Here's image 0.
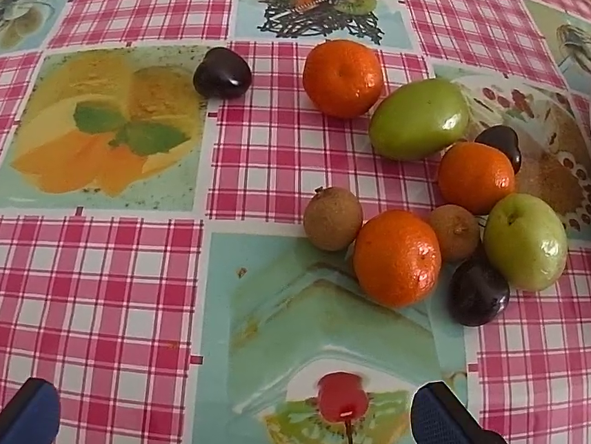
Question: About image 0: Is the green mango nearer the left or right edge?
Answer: Right

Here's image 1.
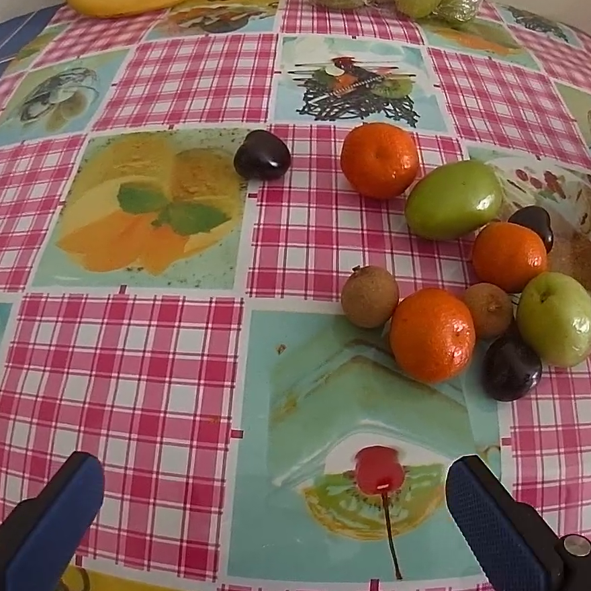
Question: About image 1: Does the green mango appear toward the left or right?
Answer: Right

